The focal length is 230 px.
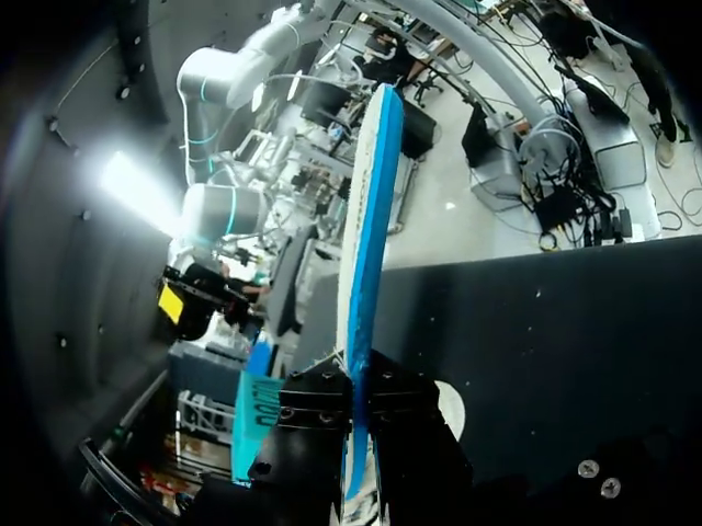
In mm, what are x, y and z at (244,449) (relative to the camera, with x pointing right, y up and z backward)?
(-191, -302, -266)

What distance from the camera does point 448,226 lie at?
134.7cm

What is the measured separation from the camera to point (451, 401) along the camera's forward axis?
180 mm

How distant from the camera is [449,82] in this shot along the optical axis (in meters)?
0.765

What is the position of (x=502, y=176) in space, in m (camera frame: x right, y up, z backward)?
(0.546, 0.350, -0.699)

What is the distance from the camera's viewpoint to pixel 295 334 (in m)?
1.325

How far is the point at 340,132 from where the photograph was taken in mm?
2026

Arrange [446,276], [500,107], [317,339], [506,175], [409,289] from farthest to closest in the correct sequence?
[500,107] > [506,175] > [317,339] > [409,289] > [446,276]

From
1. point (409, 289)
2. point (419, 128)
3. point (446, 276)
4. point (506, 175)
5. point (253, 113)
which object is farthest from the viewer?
point (253, 113)

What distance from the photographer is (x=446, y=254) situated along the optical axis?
128.4 cm

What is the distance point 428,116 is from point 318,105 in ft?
3.471

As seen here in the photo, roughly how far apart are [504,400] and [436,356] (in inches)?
3.77

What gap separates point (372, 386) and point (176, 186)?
4027 millimetres

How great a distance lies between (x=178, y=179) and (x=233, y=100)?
3523 millimetres

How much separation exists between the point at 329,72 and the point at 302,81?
2.913ft

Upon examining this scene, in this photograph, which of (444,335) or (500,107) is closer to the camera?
(444,335)

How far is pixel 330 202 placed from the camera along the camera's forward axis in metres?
3.336

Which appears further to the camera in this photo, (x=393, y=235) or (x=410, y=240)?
(x=393, y=235)

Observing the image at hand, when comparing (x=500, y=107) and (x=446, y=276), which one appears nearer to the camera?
(x=446, y=276)

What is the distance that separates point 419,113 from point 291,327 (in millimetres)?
2117

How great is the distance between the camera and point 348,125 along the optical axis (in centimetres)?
185.8

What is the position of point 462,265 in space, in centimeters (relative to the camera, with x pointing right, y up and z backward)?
(11.7, 0.5, -24.1)

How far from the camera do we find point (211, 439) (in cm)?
257.3
